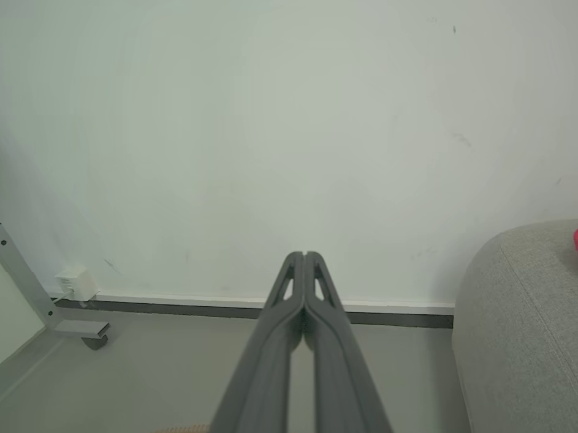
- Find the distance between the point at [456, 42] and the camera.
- The image puts the point at [456, 42] at a depth of 17.3in.
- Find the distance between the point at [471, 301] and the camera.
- The image puts the point at [471, 301] at a depth of 15.7in.
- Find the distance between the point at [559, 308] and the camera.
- The image puts the point at [559, 308] at a depth of 10.2in.
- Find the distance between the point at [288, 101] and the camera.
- The image puts the point at [288, 101] at a depth of 21.4in.
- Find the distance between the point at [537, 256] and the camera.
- The image puts the point at [537, 256] at a depth of 12.8in.
